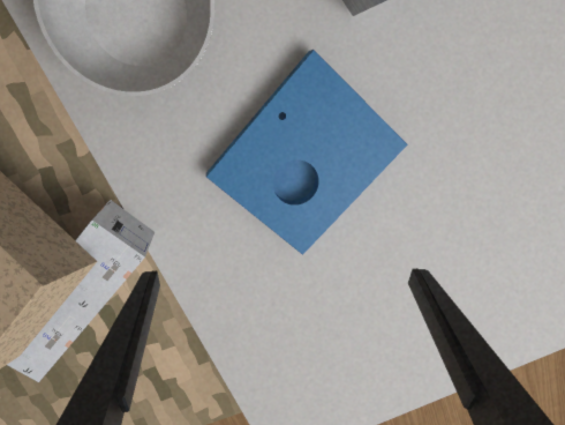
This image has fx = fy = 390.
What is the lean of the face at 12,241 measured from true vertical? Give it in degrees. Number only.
0
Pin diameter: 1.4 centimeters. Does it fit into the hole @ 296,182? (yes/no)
Yes
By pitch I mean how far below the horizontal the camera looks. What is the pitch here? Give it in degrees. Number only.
69
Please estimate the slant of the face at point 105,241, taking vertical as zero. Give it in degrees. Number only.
90
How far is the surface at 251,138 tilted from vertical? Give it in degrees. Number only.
90
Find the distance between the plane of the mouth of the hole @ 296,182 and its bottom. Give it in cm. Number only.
1.0
